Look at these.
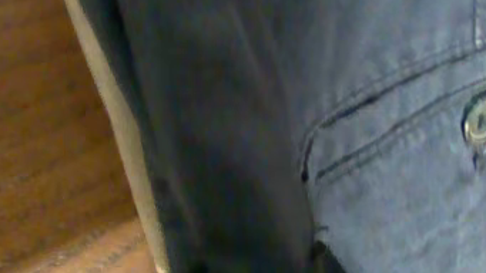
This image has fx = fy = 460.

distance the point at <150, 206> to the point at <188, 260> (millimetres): 15
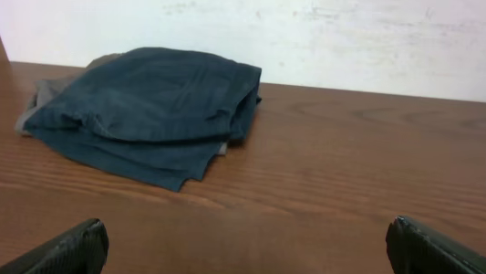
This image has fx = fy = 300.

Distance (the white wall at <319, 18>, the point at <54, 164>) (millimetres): 464
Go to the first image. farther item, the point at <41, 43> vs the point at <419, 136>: point at <419, 136>
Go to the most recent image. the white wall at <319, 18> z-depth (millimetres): 515
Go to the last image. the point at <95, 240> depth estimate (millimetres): 90
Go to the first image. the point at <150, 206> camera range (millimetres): 104
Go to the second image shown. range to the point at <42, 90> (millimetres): 434
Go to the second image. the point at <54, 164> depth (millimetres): 363
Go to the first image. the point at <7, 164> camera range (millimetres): 94
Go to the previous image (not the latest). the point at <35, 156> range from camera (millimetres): 96
